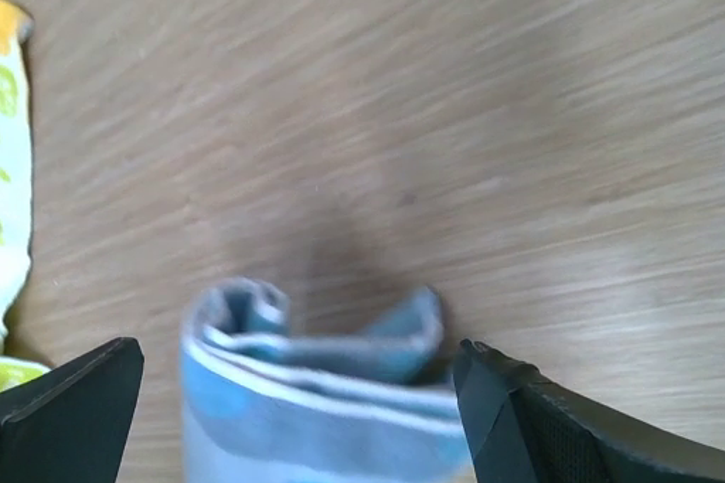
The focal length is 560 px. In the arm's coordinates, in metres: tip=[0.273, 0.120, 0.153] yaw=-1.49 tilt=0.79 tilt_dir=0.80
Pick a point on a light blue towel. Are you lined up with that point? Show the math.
Light blue towel: at (313, 446)
Where the gripper would land, going straight down: (461, 246)
Gap right in the picture ≈ -0.027 m
Gap up in the picture ≈ -0.070 m
Picture right, in the arm's axes = (cos(yaw), sin(yaw)) = (cos(-1.49), sin(-1.49)) = (0.081, -0.997)
Picture up, in the arm's axes = (-sin(yaw), cos(yaw)) = (0.997, 0.081)
Move = gap right × picture right + gap up × picture up = -0.027 × (0.081, -0.997) + (-0.070) × (0.997, 0.081) = (-0.072, 0.021) m
Goal = tip + move = (0.273, 0.120) + (-0.072, 0.021) = (0.201, 0.141) m
Distance to move = √((-0.072)² + 0.021²) = 0.075 m
Lined up (within 0.02 m)? 0.075 ≥ 0.02, so no
